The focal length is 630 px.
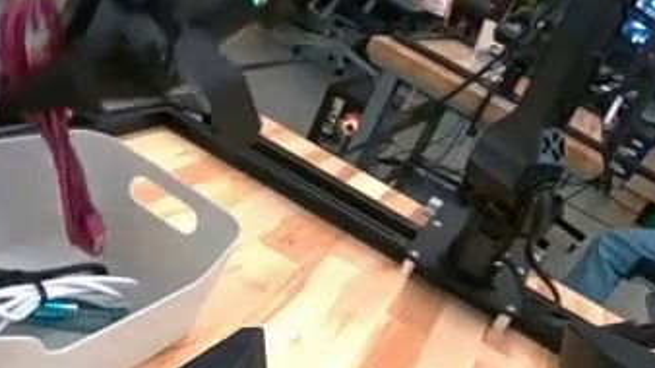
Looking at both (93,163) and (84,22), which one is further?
(93,163)

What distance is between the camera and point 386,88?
196.1cm

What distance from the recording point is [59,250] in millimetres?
436

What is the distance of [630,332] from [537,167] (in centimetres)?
18.7

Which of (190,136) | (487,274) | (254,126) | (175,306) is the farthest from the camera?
(190,136)

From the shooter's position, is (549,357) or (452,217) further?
(452,217)

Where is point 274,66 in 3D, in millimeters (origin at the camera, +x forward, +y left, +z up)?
(4124, 335, 741)

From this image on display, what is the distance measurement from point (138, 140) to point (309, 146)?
0.837 feet

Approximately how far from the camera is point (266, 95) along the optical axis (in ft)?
11.627

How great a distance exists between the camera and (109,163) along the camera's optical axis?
429mm

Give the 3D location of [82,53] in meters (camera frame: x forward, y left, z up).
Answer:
(0.320, 0.120, 0.063)

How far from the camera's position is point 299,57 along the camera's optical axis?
4.601m

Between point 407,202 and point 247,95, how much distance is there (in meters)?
0.525

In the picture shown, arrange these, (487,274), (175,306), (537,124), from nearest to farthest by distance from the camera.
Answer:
(175,306), (537,124), (487,274)

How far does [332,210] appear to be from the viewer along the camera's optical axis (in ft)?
2.147

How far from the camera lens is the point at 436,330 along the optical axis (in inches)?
21.45

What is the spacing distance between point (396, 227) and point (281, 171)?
0.450 ft

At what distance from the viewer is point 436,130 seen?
3.033m

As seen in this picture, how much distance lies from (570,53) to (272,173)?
31.5 cm

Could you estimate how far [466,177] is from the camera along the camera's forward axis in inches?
23.57

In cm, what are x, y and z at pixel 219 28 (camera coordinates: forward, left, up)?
(32.1, 5.3, 7.6)

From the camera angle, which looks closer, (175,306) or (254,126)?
(254,126)

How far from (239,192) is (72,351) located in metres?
0.343
